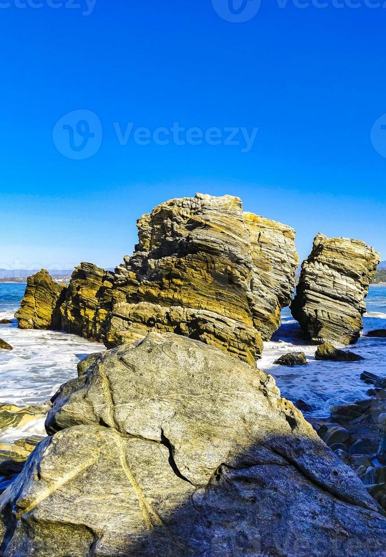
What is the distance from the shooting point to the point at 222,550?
333 centimetres

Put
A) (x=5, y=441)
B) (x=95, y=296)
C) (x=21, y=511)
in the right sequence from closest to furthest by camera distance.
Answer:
(x=21, y=511) → (x=5, y=441) → (x=95, y=296)

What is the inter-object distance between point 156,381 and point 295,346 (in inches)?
907

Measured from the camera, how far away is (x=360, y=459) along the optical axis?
7.66 meters

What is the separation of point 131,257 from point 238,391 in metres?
24.2

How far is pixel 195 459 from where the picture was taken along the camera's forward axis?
4.14 meters

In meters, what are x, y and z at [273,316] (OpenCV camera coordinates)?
(5.30, 2.47, 24.41)

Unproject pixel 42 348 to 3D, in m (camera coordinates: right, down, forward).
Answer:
(-9.05, 4.21, 22.33)

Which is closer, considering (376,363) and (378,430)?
(378,430)

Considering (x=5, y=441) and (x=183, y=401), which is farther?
(x=5, y=441)

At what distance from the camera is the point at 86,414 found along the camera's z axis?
4.51 m

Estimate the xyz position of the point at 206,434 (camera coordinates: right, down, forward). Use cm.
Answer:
(16, 184, 438)

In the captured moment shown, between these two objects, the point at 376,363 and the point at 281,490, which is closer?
the point at 281,490

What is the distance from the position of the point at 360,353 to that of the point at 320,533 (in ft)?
71.5

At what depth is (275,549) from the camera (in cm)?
336

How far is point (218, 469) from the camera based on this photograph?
409cm

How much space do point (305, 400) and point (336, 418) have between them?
2.30 metres

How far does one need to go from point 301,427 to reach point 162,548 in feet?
7.02

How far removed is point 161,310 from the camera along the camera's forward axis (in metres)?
19.5

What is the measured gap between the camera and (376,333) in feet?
101

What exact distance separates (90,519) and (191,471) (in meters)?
1.11

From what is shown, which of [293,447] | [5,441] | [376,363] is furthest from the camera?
[376,363]

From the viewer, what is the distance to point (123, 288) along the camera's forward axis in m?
23.4
